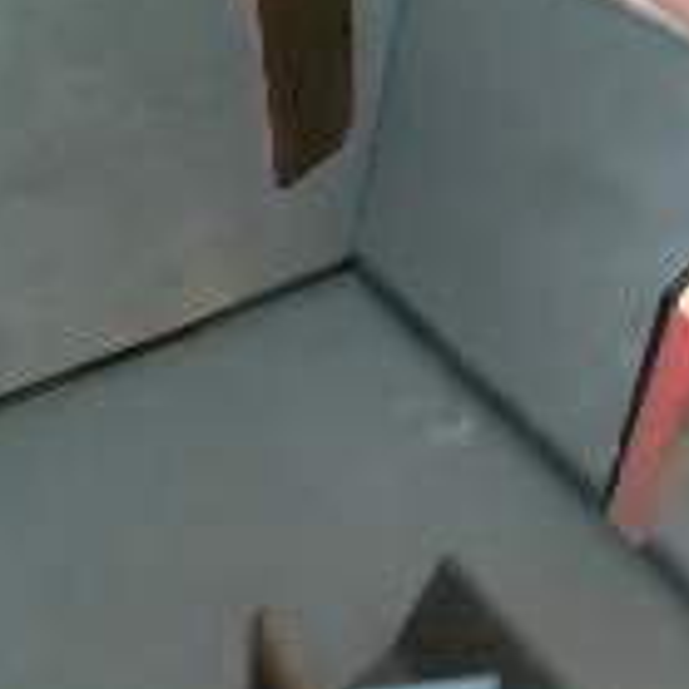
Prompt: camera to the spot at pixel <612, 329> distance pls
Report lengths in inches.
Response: 17.1 inches.

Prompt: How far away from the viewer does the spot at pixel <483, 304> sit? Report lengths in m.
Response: 0.478 metres.

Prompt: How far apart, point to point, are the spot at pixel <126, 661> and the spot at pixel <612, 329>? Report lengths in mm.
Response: 288 millimetres.

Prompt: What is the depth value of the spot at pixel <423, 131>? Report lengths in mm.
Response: 537 millimetres.

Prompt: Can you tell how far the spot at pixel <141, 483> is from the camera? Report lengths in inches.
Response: 15.3 inches.

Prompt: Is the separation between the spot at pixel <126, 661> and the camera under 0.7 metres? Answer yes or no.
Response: Yes.

